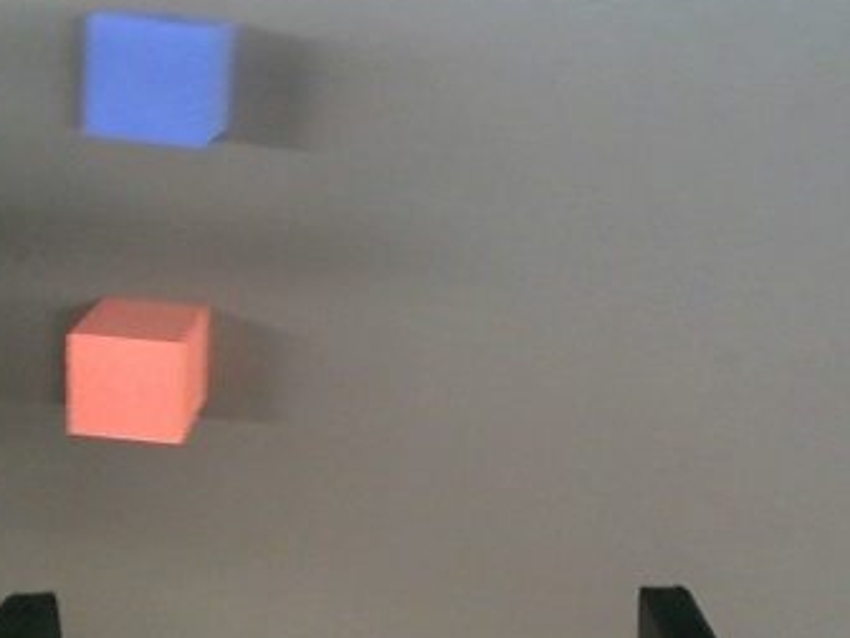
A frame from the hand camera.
- What about the blue block at [160, 74], within 200 millimetres of the jaw tips?
- No
- What is the depth gap between the gripper fingertips and the orange block at [137, 353], along the approach direction only (mm)?
- 361 millimetres
- Where does the orange block at [137, 353] sit, left or right, with respect to the gripper?
- Left
